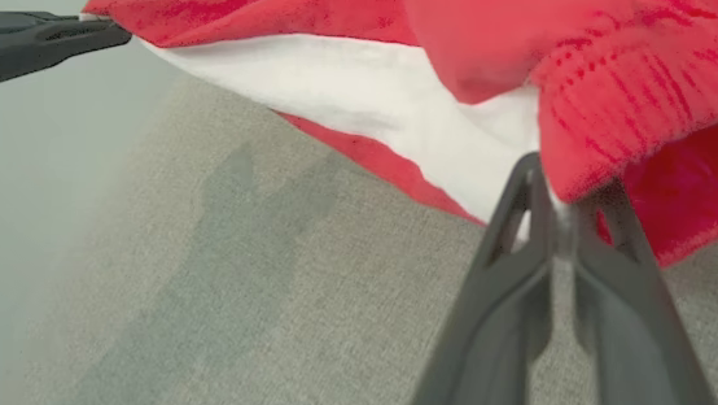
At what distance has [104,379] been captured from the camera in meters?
0.432

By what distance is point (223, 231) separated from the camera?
0.413m

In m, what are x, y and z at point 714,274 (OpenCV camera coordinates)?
(0.113, 0.025, 0.190)

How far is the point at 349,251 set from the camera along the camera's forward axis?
0.322 m

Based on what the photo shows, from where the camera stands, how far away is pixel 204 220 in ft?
1.428

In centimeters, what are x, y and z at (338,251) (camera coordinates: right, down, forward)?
(-0.8, 2.3, 32.8)

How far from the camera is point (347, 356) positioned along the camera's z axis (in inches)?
11.47

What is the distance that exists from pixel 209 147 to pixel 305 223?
15.2 cm

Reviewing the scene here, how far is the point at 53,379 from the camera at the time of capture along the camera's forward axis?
0.484 meters

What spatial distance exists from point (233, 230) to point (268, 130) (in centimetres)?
6.9

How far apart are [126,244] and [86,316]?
50mm

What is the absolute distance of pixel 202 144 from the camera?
1.619ft

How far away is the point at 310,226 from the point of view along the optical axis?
13.95 inches

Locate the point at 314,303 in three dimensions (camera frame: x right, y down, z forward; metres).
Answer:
(-0.018, 0.046, 0.323)

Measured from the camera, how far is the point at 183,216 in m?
0.457
